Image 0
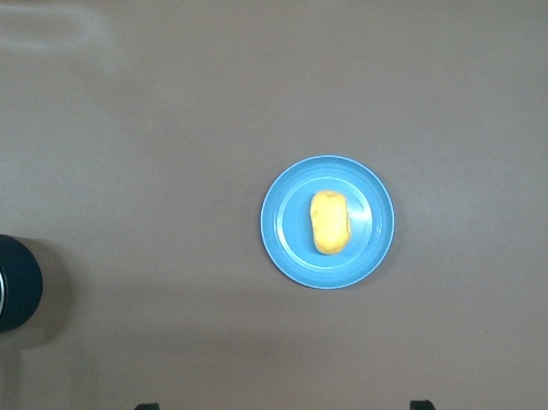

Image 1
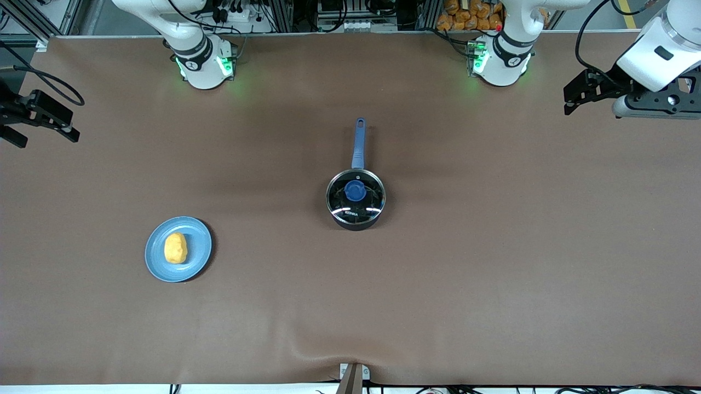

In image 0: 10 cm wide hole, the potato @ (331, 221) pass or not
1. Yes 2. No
1
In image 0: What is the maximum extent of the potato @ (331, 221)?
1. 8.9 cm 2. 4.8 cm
1
